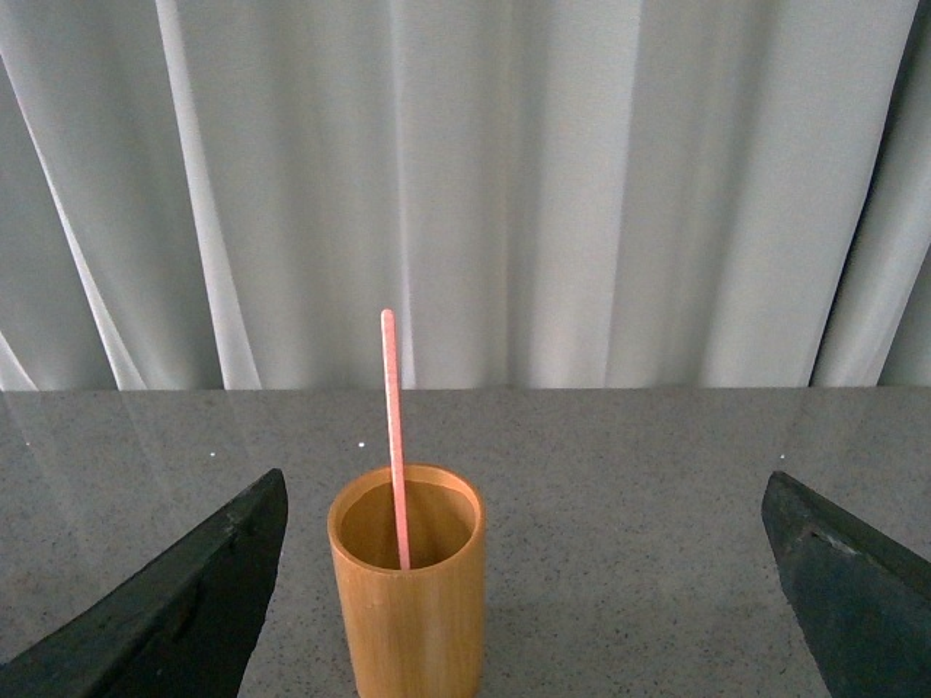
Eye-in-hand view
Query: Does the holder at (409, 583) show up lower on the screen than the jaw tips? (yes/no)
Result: Yes.
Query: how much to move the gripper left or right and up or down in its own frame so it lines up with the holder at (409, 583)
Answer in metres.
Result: left by 0.035, then down by 0.158
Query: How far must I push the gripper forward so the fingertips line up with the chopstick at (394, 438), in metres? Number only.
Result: 0.183
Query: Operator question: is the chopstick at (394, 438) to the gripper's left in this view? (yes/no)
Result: Yes.
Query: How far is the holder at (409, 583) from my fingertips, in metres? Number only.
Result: 0.193
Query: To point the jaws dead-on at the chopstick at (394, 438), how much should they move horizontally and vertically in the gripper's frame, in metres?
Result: left by 0.048, then down by 0.133
